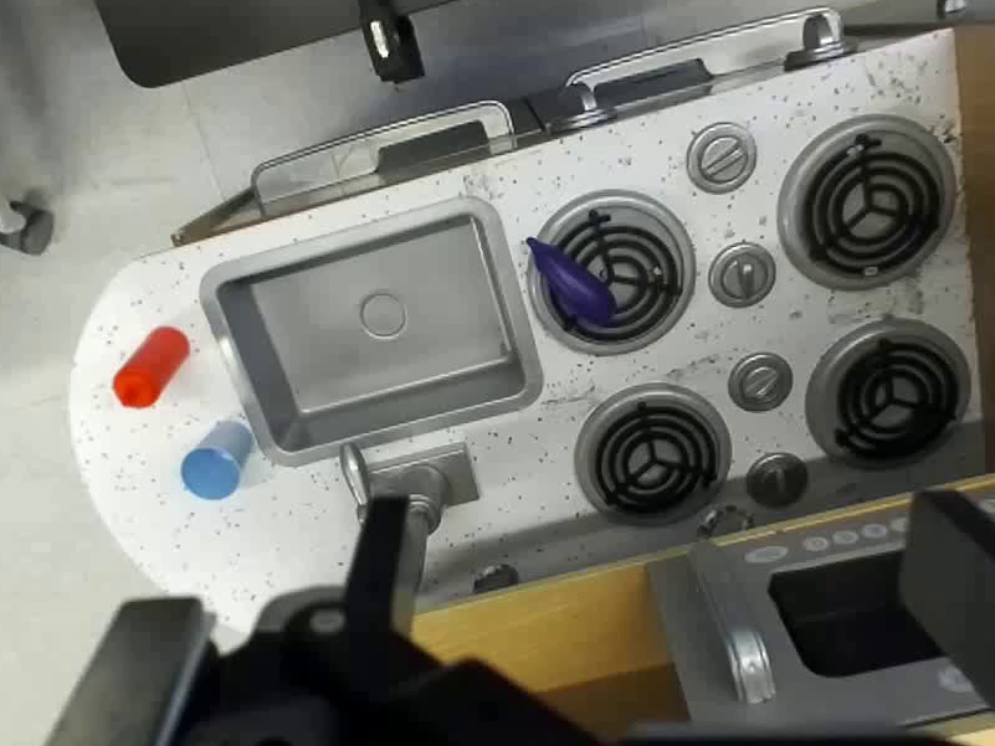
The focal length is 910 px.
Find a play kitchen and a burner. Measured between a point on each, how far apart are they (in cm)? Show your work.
Play kitchen: at (577, 313), depth ~ 74.1 cm
Burner: at (615, 232), depth ~ 72.4 cm
Gap across the image ~ 6.9 cm
Depth gap = 74.1 - 72.4 = 1.7 cm
Straight-line distance = sqrt(gap across the image**2 + depth gap**2) = sqrt(6.9**2 + 1.7**2) = 7.1 cm
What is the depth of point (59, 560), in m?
1.481
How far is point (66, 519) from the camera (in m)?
1.450
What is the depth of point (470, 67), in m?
1.179
